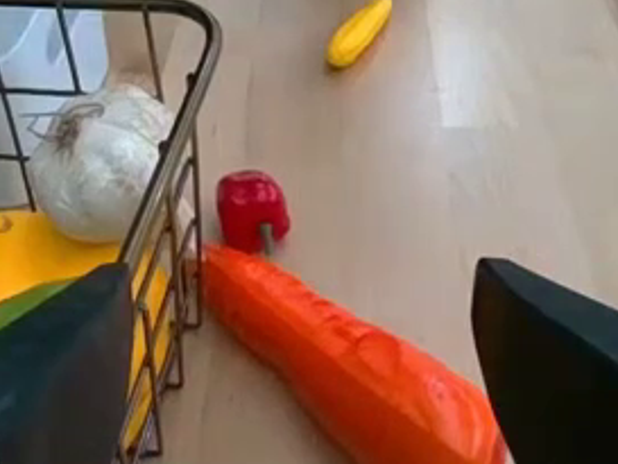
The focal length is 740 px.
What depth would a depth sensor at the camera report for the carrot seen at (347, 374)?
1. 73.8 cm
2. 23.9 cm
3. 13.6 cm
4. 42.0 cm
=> 2
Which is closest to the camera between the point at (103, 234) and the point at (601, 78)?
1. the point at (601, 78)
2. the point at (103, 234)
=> 2
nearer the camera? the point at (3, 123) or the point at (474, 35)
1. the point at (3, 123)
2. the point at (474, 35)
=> 1
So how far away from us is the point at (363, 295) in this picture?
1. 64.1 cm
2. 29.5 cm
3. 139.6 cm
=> 2
